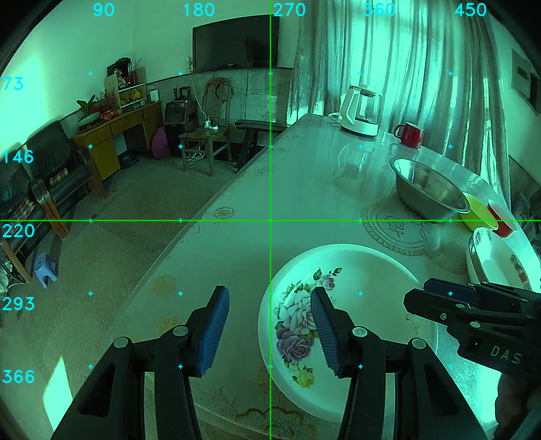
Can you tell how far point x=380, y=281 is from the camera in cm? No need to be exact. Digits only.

17

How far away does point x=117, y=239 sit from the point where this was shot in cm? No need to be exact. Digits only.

129

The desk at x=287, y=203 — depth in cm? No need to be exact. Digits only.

28

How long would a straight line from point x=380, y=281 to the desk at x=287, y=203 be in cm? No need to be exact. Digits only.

16

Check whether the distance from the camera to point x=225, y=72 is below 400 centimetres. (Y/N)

Y.

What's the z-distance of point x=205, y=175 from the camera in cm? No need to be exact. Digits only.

193

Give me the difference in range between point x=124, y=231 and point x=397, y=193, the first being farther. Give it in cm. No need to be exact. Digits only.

104

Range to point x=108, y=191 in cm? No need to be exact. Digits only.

177

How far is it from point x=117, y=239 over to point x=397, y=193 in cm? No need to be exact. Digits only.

171

